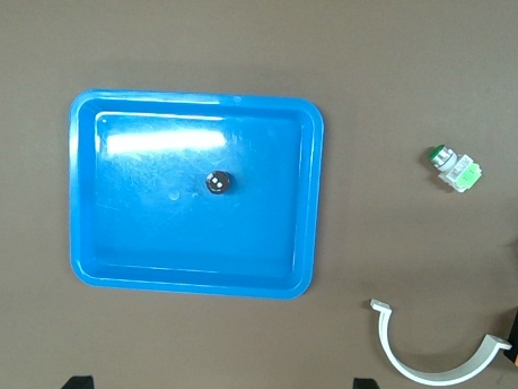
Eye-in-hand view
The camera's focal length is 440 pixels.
**Question:** Measure the width of the blue tray from the image. (Unit: mm) Answer in JSON.
**Answer:** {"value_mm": 334}

**Question:** From this vantage point, how far off is the blue tray? (Unit: mm) Answer in JSON.
**Answer:** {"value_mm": 616}

